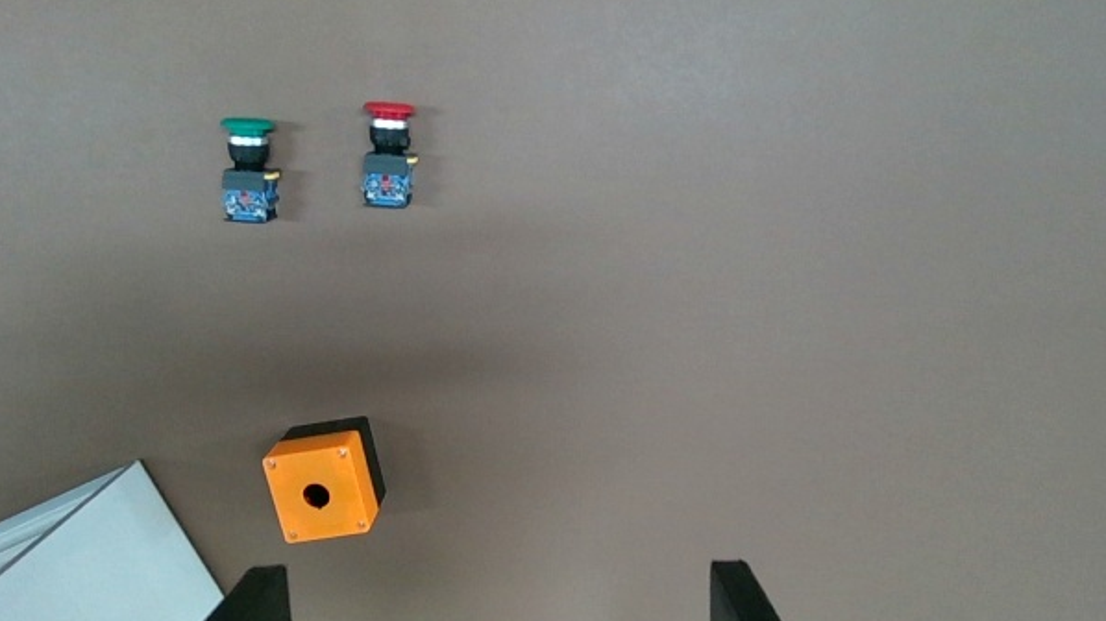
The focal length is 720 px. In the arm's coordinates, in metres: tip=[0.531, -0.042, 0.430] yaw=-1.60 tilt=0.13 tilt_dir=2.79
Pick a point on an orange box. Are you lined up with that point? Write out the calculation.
Orange box: pixel (324, 474)
Going straight down, the gripper lands at: (550, 262)
Error right in the image ≈ -0.180 m
Error up in the image ≈ -0.159 m
Image right, in the arm's axes = (cos(yaw), sin(yaw)) = (cos(-1.60), sin(-1.60)) = (-0.029, -1.000)
Image up, in the arm's axes = (-sin(yaw), cos(yaw)) = (1.000, -0.029)
Move = error right · image right + error up · image up = -0.180 · (-0.029, -1.000) + (-0.159) · (1.000, -0.029) = (-0.154, 0.185) m
Target = tip + move = (0.531, -0.042) + (-0.154, 0.185) = (0.377, 0.143) m
Length of the move = √((-0.154)² + 0.185²) = 0.241 m
Lined up (within 0.02 m)? 0.241 ≥ 0.02, so no
